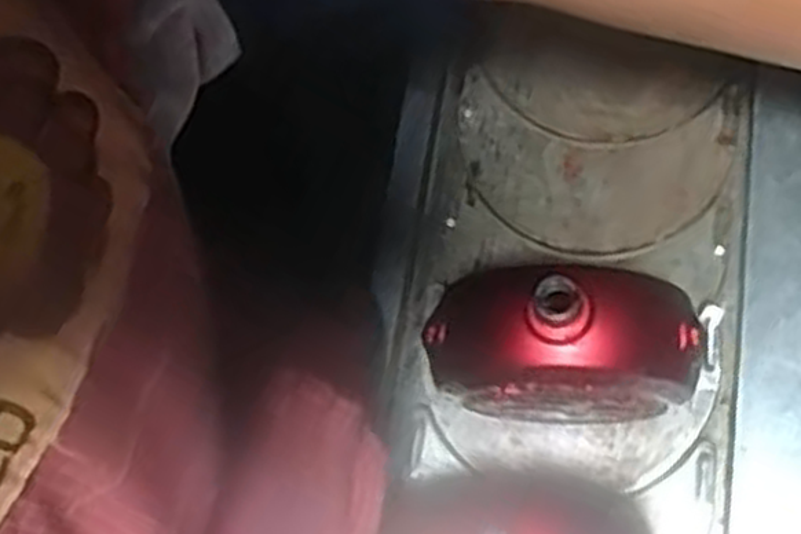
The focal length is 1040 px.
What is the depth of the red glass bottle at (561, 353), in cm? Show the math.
Edge pixels: (422, 342), (704, 342)
Physical span ≈ 14.7 cm
Span in pixels = 704 − 422 = 282 px
Distance = focal length × physical span / span in pixels = 1040 × 14.7 / 282 = 54.2 cm
